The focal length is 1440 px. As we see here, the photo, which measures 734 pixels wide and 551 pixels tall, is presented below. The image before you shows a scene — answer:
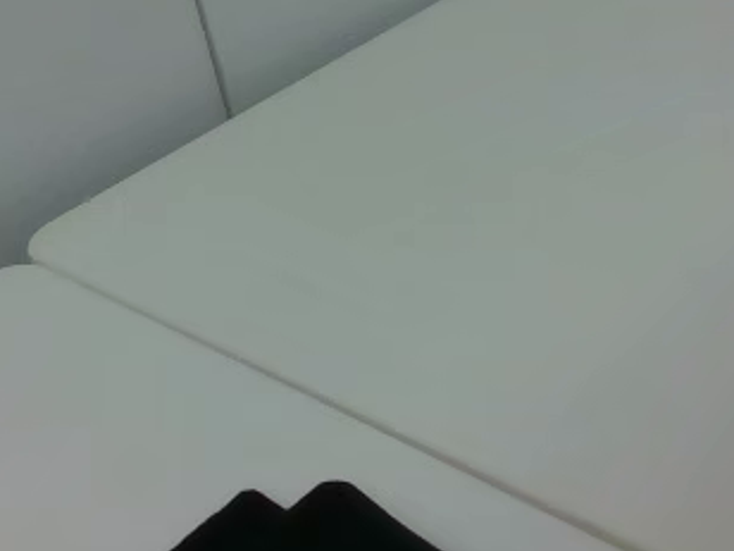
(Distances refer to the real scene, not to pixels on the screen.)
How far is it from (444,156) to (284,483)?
0.872ft

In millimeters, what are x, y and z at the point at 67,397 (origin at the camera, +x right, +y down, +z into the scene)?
(-136, 55, 653)

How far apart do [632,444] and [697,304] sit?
0.305 feet

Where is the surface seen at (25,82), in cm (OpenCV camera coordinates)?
(-19.7, -11.1, 81.6)

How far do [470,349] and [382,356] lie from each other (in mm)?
38

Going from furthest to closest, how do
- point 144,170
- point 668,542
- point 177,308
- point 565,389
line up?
point 144,170, point 177,308, point 565,389, point 668,542

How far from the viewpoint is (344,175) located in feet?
2.565

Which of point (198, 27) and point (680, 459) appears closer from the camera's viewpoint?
point (680, 459)

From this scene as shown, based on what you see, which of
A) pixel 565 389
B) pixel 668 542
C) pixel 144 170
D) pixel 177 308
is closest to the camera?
pixel 668 542

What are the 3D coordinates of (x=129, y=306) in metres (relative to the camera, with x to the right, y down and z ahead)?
(-0.118, 0.016, 0.712)

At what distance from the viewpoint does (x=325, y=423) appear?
59.2 centimetres

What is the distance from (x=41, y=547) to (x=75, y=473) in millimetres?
44

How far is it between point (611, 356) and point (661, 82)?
25.5 cm

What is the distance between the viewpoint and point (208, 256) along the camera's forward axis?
0.738m

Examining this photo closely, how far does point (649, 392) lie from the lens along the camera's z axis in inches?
22.27

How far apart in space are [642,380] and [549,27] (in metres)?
0.378

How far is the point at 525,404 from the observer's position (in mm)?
574

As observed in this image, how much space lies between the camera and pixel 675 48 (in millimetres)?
828

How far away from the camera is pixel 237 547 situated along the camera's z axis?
1.743 feet

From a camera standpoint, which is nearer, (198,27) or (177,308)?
(177,308)

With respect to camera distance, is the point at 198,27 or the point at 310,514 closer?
the point at 310,514

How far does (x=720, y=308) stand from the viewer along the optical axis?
603 mm

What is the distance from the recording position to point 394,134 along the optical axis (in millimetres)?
813
